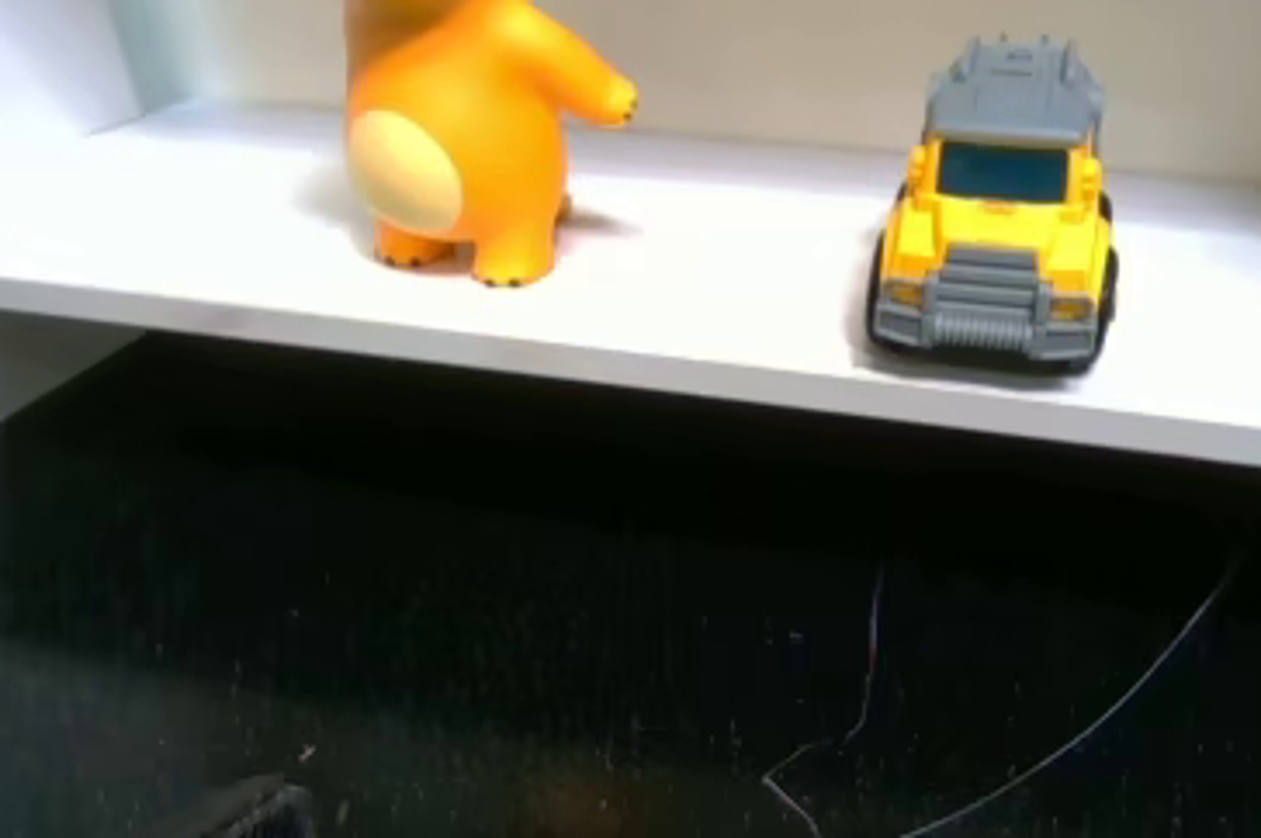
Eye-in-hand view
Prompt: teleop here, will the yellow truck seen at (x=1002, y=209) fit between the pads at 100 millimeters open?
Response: Yes.

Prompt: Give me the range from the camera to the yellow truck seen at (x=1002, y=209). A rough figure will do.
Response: Estimated at 268 millimeters.

